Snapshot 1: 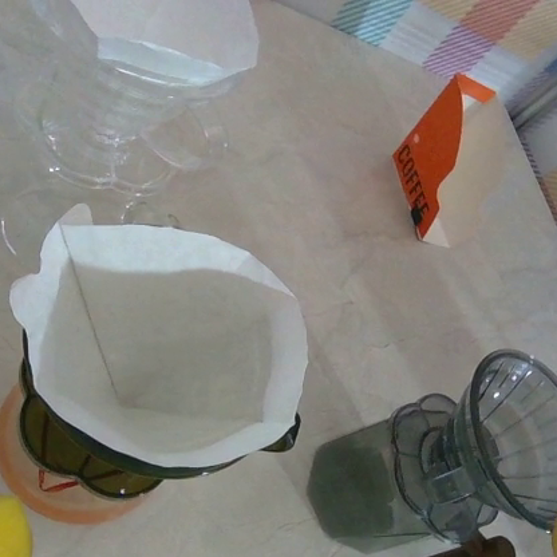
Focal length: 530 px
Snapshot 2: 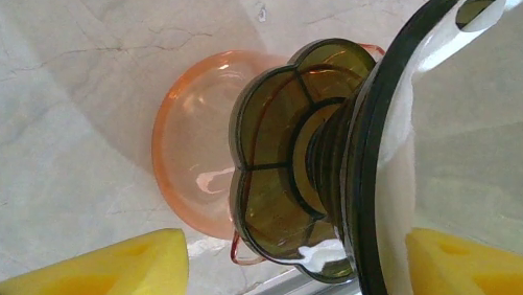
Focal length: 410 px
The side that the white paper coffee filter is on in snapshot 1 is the left.
